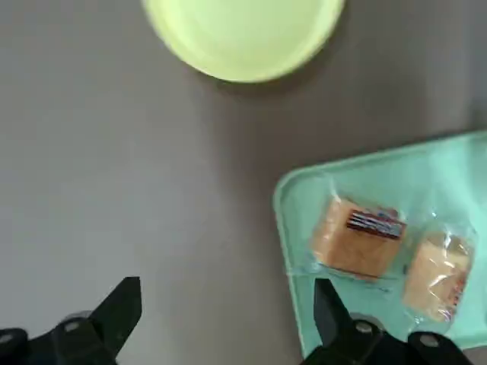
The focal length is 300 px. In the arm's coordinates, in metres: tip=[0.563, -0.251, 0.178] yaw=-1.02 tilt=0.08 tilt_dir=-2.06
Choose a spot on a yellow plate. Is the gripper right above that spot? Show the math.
Yellow plate: at (243, 34)
Going straight down, the gripper lands at: (233, 201)
Error right in the picture ≈ 0.013 m
Error up in the picture ≈ 0.172 m
Picture right, in the arm's axes = (cos(yaw), sin(yaw)) = (cos(-1.02), sin(-1.02)) = (0.523, -0.852)
Picture up, in the arm's axes = (-sin(yaw), cos(yaw)) = (0.852, 0.523)
Move = error right * picture right + error up * picture up = 0.013 * (0.523, -0.852) + 0.172 * (0.852, 0.523) = (0.153, 0.079) m
Goal = tip + move = (0.563, -0.251) + (0.153, 0.079) = (0.716, -0.172) m
Length of the move = sqrt(0.153^2 + 0.079^2) = 0.172 m
Lined up (within 0.02 m)? 0.172 >= 0.02, so no
